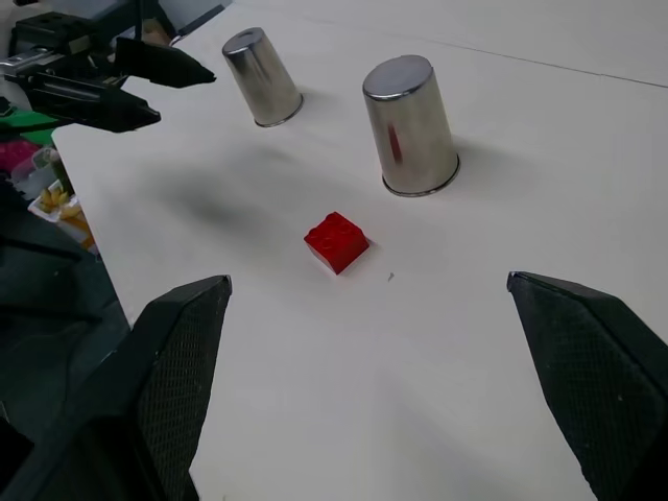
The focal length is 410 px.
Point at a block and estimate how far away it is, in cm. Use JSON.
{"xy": [335, 240], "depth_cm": 26.7}
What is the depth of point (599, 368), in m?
0.07
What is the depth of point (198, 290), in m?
0.09
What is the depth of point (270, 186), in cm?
35.8
